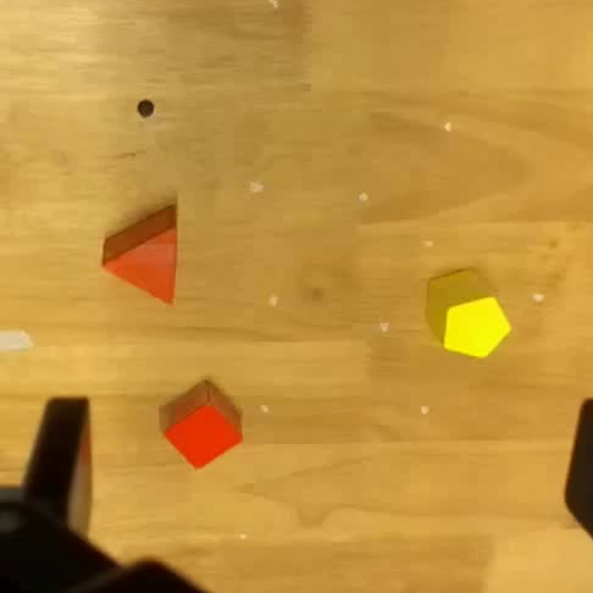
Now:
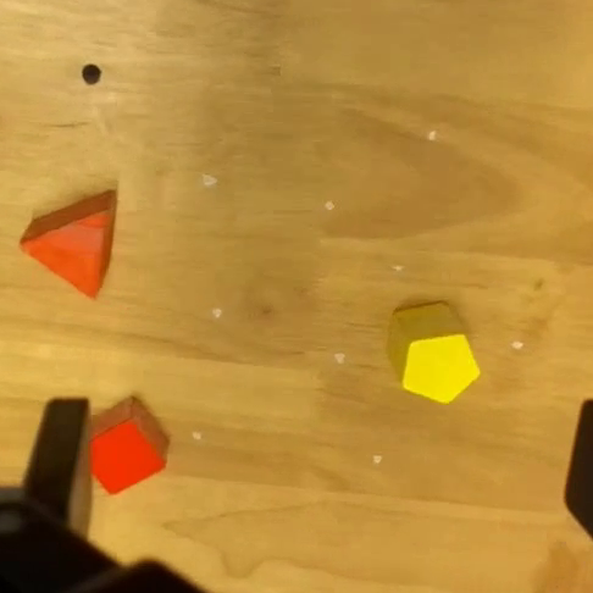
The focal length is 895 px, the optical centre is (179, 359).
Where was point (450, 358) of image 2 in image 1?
[483, 318]
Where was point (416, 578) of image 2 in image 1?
[468, 509]
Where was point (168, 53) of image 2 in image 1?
[211, 82]
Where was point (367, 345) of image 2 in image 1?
[407, 313]
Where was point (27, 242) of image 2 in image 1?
[103, 259]
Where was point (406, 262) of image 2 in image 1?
[435, 238]
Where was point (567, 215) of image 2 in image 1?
[573, 180]
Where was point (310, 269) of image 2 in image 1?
[351, 253]
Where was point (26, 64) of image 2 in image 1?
[88, 106]
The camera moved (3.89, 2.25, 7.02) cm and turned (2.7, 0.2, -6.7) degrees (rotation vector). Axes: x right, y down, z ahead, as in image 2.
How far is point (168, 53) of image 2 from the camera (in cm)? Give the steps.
Match in image 1: (211, 82)
Lens distortion: small
Corrected for the turn = (211, 82) rotated by (-2.7, -0.2, 6.7) degrees = (237, 133)
Disparity in y = 133 - 53 = 80 px
Pixels from centre = 133 - 359 = -226 px
Depth = (focal length × move down - pixels from centre × move ahead) / disparity = (895 × 2.25 - (-226) × 7.02) / 80 = (2013.75 - (-1586.52)) / 80 = 3600.27 / 80 = 45.0 cm
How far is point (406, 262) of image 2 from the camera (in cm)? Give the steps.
Match in image 1: (435, 238)
Lens distortion: small
Corrected for the turn = (435, 238) rotated by (-2.7, -0.2, 6.7) degrees = (440, 311)
Disparity in y = 311 - 262 = 49 px
Pixels from centre = 311 - 359 = -48 px
Depth = (focal length × move down - pixels from centre × move ahead) / disparity = (895 × 2.25 - (-48) × 7.02) / 49 = (2013.75 - (-336.96)) / 49 = 2350.71 / 49 = 48.0 cm
